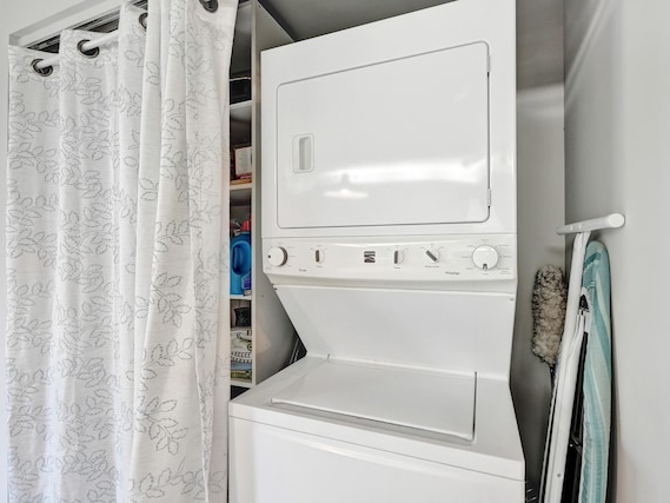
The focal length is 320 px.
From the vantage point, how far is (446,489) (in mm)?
843

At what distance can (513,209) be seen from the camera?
1.00 m

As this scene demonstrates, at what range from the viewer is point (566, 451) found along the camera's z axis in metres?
1.04

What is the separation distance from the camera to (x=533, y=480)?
5.40 feet

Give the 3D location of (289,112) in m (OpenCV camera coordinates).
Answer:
(-0.19, -0.58, 1.33)

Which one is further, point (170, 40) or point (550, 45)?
point (550, 45)

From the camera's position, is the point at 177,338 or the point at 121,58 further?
the point at 121,58

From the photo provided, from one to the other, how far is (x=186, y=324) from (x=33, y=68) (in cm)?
181

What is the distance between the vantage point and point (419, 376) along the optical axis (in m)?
1.34

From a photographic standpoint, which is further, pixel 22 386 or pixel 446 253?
pixel 22 386

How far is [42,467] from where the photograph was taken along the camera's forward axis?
179 cm

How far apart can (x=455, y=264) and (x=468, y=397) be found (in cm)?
51

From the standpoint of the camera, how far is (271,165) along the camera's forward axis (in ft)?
4.48

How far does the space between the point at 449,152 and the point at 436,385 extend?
35.1 inches

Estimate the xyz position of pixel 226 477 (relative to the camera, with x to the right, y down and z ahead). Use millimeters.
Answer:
(-420, 882, 1249)

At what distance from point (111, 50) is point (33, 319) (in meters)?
1.48

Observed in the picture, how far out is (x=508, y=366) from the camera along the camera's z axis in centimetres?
125

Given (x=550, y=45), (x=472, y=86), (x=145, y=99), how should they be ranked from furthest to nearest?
(x=550, y=45), (x=145, y=99), (x=472, y=86)

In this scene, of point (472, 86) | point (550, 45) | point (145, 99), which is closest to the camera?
point (472, 86)

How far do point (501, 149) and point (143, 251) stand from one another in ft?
4.38

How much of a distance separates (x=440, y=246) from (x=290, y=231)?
2.01ft

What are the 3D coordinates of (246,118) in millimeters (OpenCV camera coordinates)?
(-454, -690, 1655)

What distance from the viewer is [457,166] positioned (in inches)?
41.6
